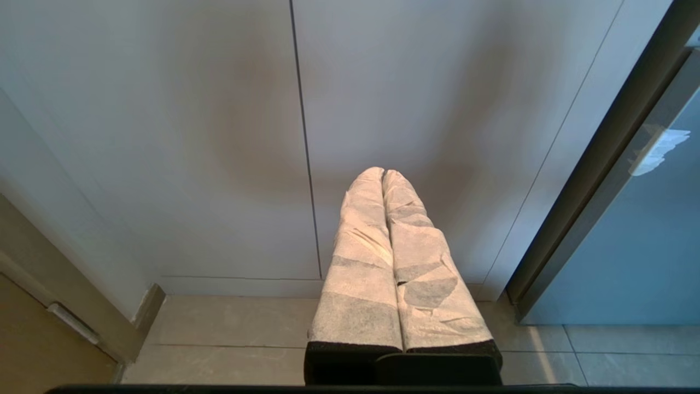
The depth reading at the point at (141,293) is 97.7 cm.
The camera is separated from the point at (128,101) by 59.7 cm.
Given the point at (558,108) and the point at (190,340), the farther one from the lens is the point at (190,340).
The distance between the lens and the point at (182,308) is 105.8 cm.
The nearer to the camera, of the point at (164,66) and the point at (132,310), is the point at (164,66).
